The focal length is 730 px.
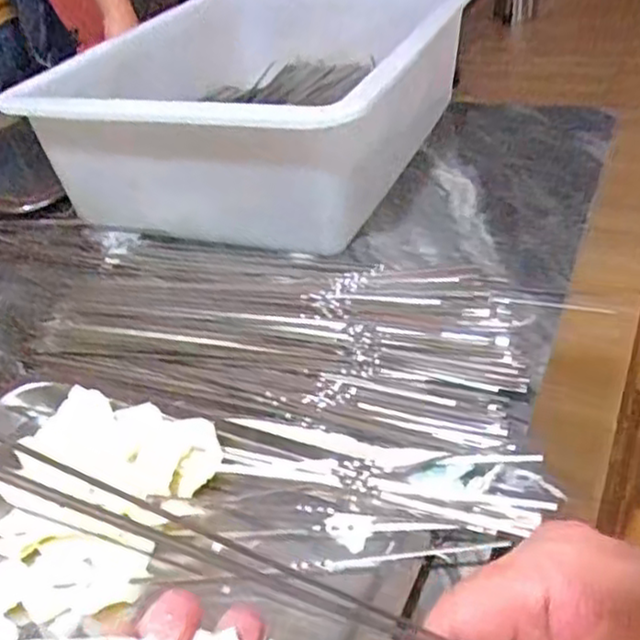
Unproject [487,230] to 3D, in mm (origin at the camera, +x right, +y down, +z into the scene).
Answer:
(137, -73, 603)

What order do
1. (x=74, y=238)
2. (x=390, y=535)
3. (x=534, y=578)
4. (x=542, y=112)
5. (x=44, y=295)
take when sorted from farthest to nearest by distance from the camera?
(x=542, y=112)
(x=74, y=238)
(x=44, y=295)
(x=390, y=535)
(x=534, y=578)

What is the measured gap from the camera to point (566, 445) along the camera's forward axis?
4.355 ft

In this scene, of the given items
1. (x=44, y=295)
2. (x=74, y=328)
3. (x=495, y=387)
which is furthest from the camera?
(x=44, y=295)

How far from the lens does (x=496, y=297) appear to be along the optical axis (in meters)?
0.52

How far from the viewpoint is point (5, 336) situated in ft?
1.75

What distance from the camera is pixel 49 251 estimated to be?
2.047 feet

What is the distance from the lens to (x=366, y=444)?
40.6cm

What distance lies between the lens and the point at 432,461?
37.9cm

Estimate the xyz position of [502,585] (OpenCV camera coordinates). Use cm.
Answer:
(6.6, 9.5, 26.3)

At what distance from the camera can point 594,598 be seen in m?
0.24

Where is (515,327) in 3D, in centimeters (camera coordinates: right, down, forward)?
(12.8, 0.5, 48.0)

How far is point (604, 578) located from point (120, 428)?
267 mm

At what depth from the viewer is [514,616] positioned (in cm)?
25.8

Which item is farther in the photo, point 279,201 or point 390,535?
point 279,201

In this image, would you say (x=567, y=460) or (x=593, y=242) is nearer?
(x=567, y=460)

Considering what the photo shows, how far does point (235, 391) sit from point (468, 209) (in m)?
0.29

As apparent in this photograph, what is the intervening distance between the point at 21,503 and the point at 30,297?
23.9cm

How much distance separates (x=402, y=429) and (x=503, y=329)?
10.8 cm

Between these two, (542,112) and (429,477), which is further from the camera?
(542,112)

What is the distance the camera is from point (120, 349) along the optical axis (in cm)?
49.7

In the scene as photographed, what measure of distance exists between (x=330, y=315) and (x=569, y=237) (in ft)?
0.74

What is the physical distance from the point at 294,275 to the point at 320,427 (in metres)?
0.17
